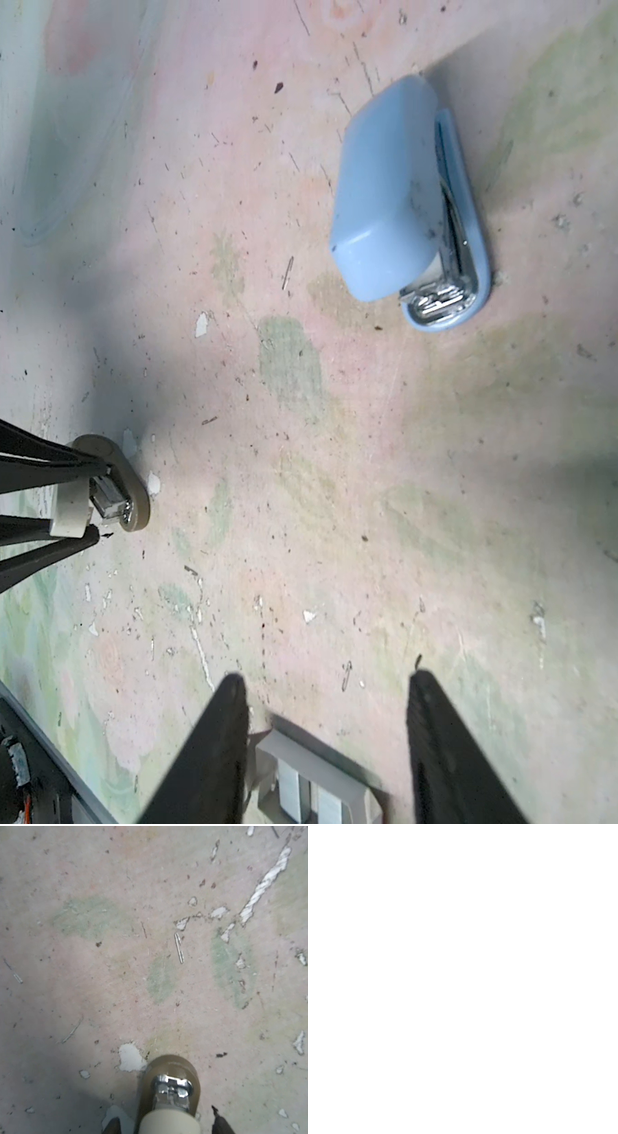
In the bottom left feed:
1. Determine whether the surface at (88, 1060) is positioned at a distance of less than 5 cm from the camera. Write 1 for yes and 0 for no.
0
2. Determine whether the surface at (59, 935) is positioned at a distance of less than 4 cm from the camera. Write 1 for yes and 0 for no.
0
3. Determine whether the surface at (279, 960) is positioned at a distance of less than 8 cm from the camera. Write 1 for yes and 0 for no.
0
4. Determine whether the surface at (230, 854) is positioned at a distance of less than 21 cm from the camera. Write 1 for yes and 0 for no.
1
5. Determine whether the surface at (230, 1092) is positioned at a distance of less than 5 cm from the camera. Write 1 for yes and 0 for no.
0
